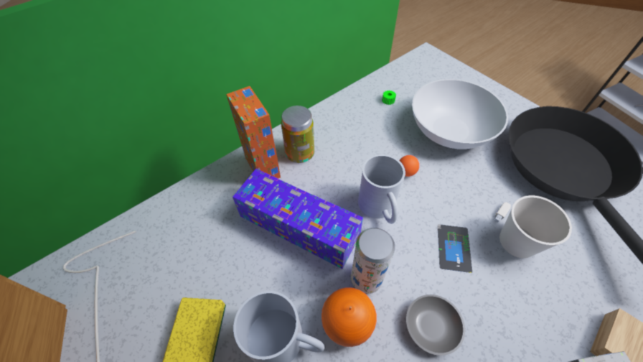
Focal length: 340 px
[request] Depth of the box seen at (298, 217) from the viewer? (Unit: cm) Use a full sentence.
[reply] The distance from the camera to the box seen at (298, 217) is 56.0 cm.
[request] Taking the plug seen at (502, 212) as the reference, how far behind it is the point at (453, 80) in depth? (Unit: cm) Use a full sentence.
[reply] The camera's distance to the point at (453, 80) is greater than its distance to the plug seen at (502, 212) by 14.2 cm.
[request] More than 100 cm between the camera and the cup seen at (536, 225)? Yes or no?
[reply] no
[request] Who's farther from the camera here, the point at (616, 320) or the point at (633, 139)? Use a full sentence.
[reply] Between the point at (616, 320) and the point at (633, 139), the object deeper in the scene is the point at (633, 139).
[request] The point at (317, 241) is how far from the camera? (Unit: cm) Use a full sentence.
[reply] From the viewpoint of this photo, the point at (317, 241) is 54.3 cm away.
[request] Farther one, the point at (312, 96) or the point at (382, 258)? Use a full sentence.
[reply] Of the two, the point at (312, 96) and the point at (382, 258), the farther is the point at (312, 96).
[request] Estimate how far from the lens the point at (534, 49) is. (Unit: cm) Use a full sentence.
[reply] The distance from the camera to the point at (534, 49) comes out to 227.1 cm.
